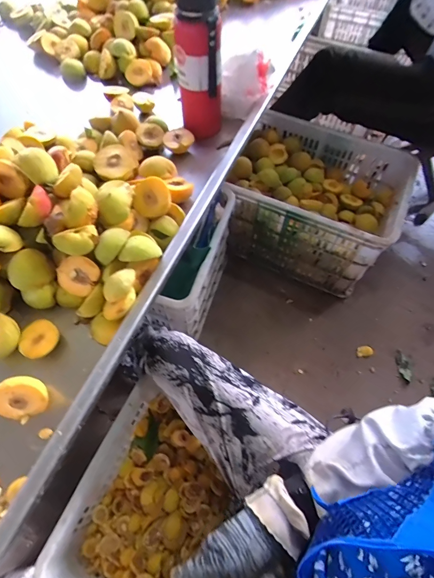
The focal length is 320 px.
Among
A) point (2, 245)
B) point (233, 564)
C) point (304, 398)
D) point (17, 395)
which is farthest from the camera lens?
point (304, 398)

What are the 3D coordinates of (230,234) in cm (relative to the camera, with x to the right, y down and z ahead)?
(4.1, -16.8, 98.7)

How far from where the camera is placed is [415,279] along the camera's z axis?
1.037m

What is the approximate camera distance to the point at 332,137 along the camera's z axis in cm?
99.0

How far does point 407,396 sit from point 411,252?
50.1 centimetres

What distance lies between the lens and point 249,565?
0.301m

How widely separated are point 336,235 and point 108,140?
0.569 m

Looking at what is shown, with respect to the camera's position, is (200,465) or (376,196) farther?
(376,196)

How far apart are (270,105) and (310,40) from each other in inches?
15.78

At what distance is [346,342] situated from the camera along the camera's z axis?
2.996ft

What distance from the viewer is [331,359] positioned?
88.2 cm

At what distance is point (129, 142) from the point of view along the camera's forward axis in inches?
25.87

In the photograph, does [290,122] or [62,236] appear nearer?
[62,236]

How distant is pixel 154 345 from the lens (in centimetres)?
47.0

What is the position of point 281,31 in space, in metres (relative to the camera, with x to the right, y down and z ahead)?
(0.198, -0.801, 1.011)

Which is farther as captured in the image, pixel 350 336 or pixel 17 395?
pixel 350 336

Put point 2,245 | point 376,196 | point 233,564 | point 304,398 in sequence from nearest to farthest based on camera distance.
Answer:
1. point 233,564
2. point 2,245
3. point 304,398
4. point 376,196

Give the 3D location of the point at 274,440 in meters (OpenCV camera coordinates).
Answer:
(0.078, 0.206, 0.427)

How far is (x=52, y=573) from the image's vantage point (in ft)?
1.444

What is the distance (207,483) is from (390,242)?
652mm

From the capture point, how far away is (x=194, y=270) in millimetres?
694

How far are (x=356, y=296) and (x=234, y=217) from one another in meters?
0.442

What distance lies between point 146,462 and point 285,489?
0.343 m
